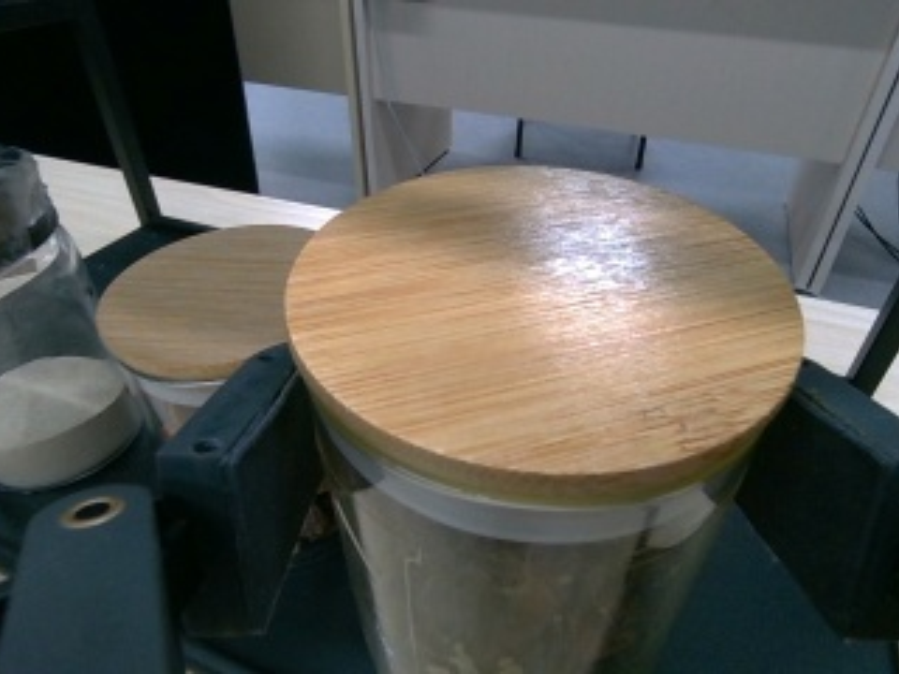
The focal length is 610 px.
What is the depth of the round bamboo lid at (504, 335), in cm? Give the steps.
True span ~ 5.4 cm
Opposite edges: (290, 335), (802, 335)
Span in the image = 802 - 290 = 512 px
Depth = focal length * true span / span in the image = 610 * 5.4 / 512 = 6.4 cm
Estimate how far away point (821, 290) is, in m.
1.509
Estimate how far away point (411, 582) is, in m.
0.071
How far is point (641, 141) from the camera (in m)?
2.182
